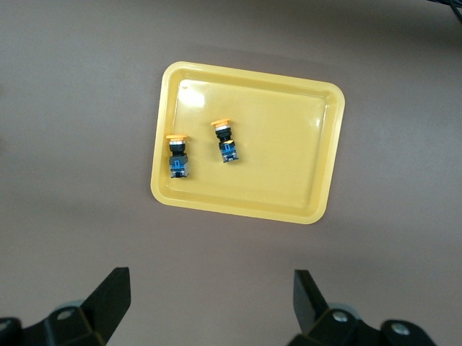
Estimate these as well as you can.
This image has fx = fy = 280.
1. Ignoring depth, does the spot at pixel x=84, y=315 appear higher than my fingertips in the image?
No.
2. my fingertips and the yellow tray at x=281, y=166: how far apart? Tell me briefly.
Distance is 40.5 centimeters.
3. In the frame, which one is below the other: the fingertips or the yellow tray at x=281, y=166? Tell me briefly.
The fingertips appear below the yellow tray at x=281, y=166 in the frame.
